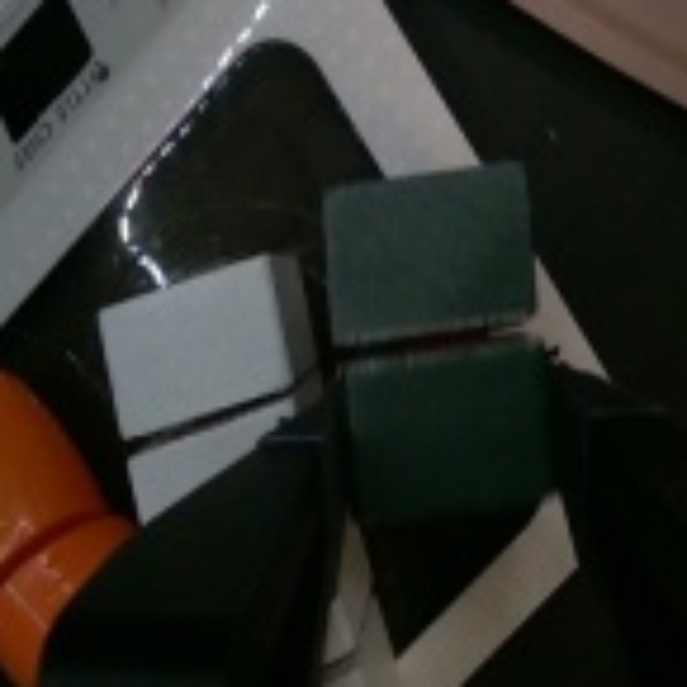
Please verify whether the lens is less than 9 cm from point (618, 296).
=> no
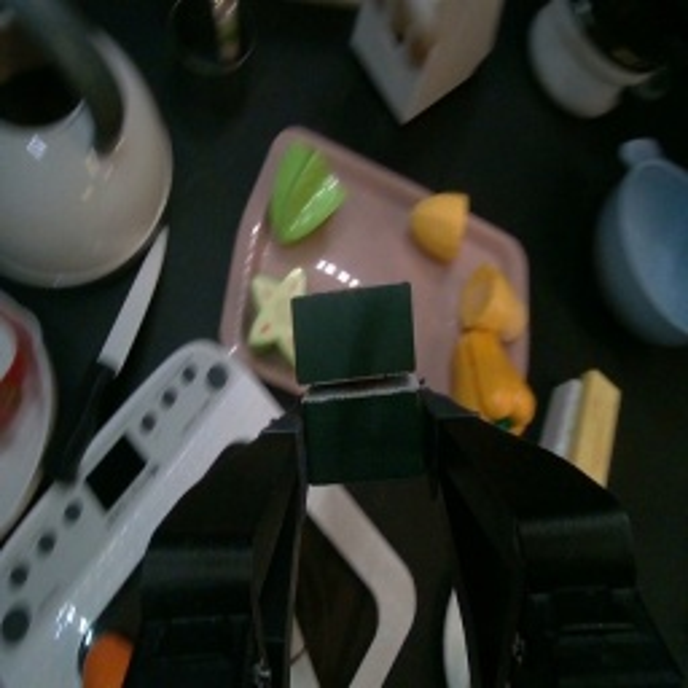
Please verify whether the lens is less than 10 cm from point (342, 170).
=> no
